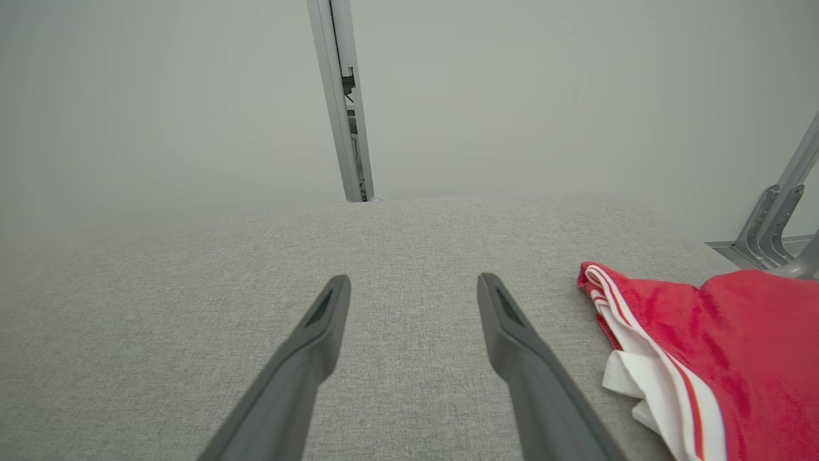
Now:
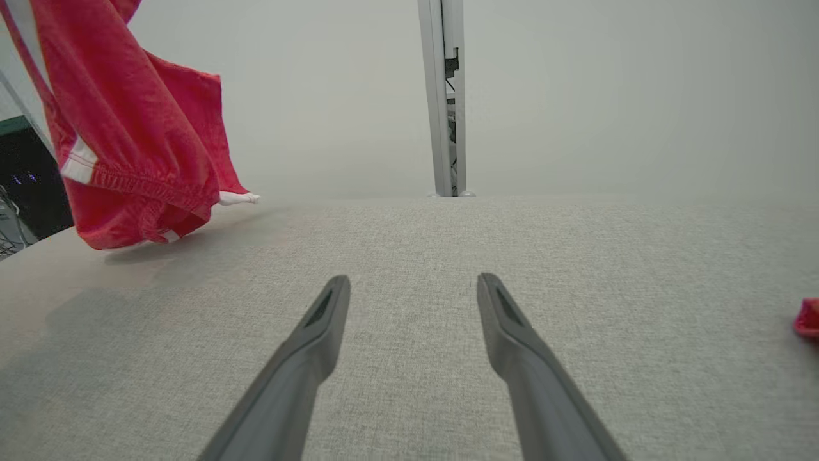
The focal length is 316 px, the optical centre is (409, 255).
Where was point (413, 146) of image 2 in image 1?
[319, 156]
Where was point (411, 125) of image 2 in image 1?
[315, 136]
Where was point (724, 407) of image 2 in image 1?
hidden
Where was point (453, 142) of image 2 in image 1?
[356, 152]
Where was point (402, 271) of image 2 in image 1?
[288, 268]
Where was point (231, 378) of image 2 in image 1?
[119, 374]
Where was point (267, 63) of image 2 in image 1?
[160, 73]
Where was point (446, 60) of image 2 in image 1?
[343, 77]
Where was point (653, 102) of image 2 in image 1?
[521, 117]
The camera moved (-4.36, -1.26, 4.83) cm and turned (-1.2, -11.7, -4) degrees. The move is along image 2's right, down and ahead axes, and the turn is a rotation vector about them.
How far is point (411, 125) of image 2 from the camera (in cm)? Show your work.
Same point in image 1: (315, 136)
Lens distortion: small
Corrected for the turn = (315, 136) rotated by (1.2, 11.7, 4) degrees = (390, 129)
Disparity in x = 390 - 411 = -21 px
Pixels from centre = 390 - 409 = -19 px
Depth = (focal length * move right - pixels from centre * move ahead) / disparity = (316 * (-4.36) - (-19) * 4.83) / (-21) = (-1377.76 - (-91.77)) / (-21) = -1285.99 / (-21) = 61.2 cm
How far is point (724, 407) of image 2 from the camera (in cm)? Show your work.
Same point in image 1: hidden, so can't triangulate
Estimated depth ≈ 14.3 cm
